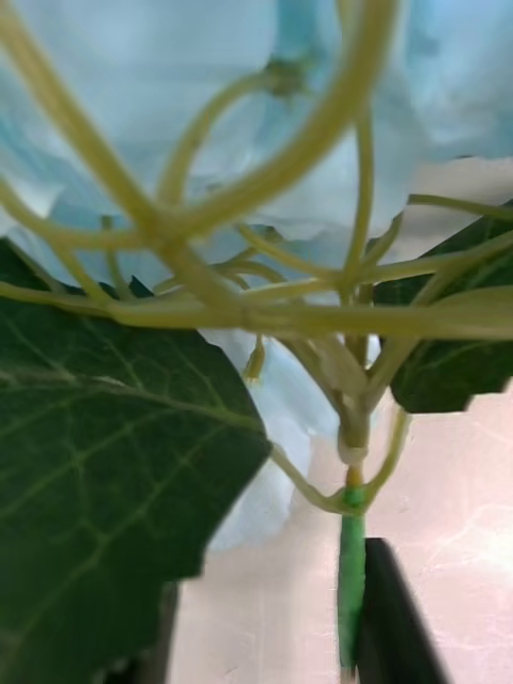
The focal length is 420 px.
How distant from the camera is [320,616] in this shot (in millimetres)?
124

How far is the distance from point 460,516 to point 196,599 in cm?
8.0

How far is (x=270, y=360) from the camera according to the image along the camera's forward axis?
0.359ft

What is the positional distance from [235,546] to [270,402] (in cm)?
4.5

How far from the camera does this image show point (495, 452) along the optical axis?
0.113m

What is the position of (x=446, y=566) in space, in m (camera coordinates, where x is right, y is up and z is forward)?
(0.056, -0.065, 0.120)

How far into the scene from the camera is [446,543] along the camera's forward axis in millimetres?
118

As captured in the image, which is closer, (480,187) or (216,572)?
(480,187)

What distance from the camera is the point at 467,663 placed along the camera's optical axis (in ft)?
0.415

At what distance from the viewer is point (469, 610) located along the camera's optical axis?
12.3 cm

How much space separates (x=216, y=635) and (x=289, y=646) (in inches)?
0.88

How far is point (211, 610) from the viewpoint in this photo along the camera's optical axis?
0.124 m

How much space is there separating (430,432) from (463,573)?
0.045 metres

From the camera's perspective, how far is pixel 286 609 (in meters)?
0.124

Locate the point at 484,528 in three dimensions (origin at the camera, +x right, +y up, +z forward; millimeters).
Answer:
(66, -52, 117)

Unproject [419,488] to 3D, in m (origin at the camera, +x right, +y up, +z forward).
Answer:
(0.046, -0.040, 0.115)

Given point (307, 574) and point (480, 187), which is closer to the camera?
point (480, 187)

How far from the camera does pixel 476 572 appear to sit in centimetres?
12.0
